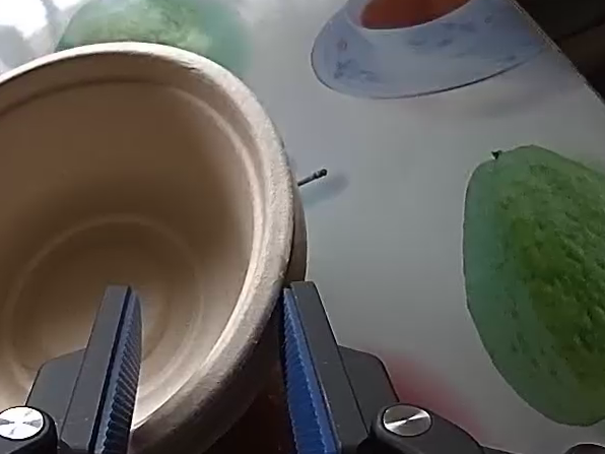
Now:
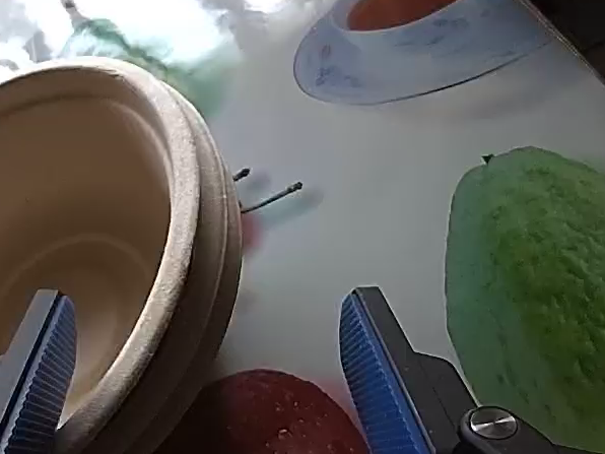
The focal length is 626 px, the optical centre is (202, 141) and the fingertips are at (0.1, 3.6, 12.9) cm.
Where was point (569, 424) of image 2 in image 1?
[573, 386]
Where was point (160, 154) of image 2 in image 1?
[234, 146]
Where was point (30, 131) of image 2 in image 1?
[76, 111]
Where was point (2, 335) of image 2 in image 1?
[32, 311]
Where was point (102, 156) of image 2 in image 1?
[152, 141]
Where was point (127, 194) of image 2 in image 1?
[174, 178]
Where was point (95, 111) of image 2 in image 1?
[153, 96]
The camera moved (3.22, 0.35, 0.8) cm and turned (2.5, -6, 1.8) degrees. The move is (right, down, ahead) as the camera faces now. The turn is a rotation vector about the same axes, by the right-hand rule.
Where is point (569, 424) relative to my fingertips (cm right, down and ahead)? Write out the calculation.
In image 1: (573, 386)
Lens distortion: too large to triangulate
Estimated depth ≈ 12.1 cm
Right of the camera ≈ 8.9 cm
Down from the camera ≈ 6.8 cm
Offset = (right, down, depth) - fingertips = (8.9, 6.8, 12.1) - (0.1, 3.6, 12.9) = (8.8, 3.2, -0.8) cm
Would closing now pinch that exact spot? no
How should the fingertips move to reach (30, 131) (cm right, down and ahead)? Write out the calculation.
In image 1: (76, 111)
Lens distortion: small
Corrected for the turn = (76, 111) rotated by (-2.5, 6, -1.8) degrees = (143, 141)
Shift in x = 143 - 30 = 113 px
Pixels from centre = 143 - 202 = -59 px
Depth = (focal length · move right - pixels from centre · move ahead) / shift = (626 · 3.22 - (-59) · 0.8) / 113 = (2015.72 - (-47.2)) / 113 = 2062.92 / 113 = 18.3 cm
Right of the camera = (x - centre x) · depth / focal length = (30 - 202) · 18.3 / 626 = -5.0 cm
Down from the camera = (y - centre y) · depth / focal length = (131 - 141) · 18.3 / 626 = -0.3 cm
Offset = (right, down, depth) - fingertips = (-5.0, -0.3, 18.3) - (0.1, 3.6, 12.9) = (-5.1, -3.9, 5.4) cm
Would closing now pinch that exact spot? no
